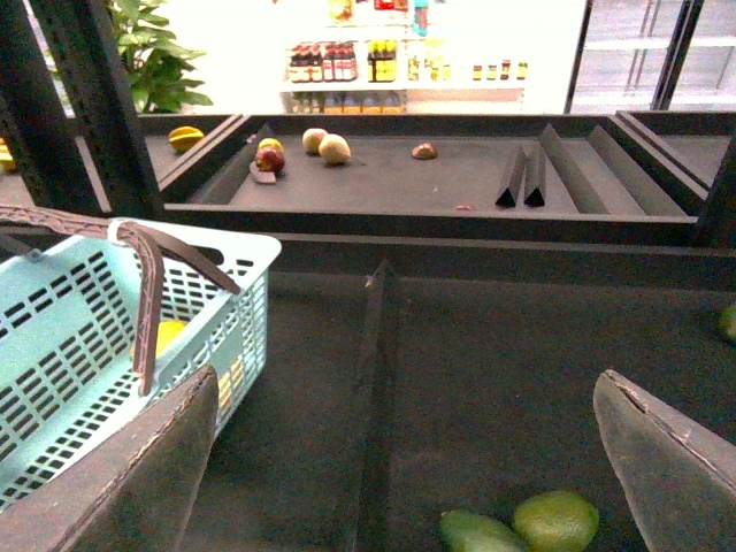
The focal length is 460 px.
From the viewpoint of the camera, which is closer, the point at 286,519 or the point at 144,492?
the point at 144,492

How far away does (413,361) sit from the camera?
0.665m

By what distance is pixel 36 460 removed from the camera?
1.735 feet

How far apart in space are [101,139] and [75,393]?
476mm

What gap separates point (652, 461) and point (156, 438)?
8.6cm

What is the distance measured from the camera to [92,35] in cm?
74.4

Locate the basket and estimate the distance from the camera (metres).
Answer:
(246, 259), 0.547 metres

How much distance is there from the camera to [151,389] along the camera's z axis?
13.51 inches

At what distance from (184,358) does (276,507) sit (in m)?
0.203

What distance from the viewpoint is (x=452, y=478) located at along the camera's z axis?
506 mm

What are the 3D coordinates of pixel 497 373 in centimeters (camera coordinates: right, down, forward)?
(18.2, 12.9, 64.4)

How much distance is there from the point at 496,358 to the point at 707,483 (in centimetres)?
62.1

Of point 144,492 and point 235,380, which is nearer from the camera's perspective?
point 144,492

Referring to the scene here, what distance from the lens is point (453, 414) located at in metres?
0.580

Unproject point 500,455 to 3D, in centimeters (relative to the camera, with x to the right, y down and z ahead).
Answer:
(15.4, 20.2, 52.9)

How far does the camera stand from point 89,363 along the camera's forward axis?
61.4 cm

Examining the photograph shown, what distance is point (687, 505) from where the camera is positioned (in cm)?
7.5

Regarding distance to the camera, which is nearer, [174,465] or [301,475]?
[174,465]
